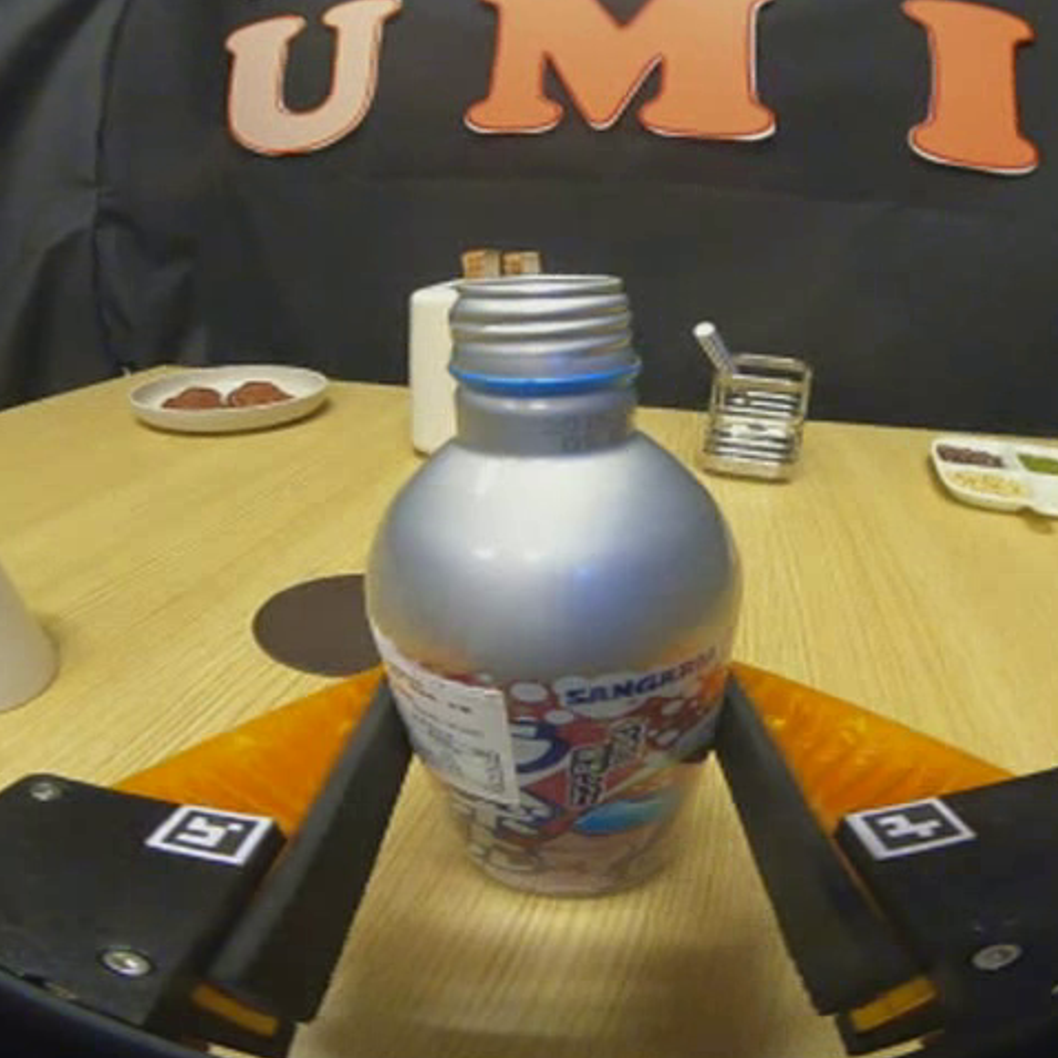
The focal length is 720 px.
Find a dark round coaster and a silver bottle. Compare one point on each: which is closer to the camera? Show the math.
Dark round coaster: at (308, 625), depth ≈ 32.6 cm
Silver bottle: at (554, 547), depth ≈ 10.3 cm
Comparison: 10.3 < 32.6
Closer to the camera: silver bottle
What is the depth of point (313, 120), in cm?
83.6
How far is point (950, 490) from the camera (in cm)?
51.6
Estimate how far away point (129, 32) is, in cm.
80.6
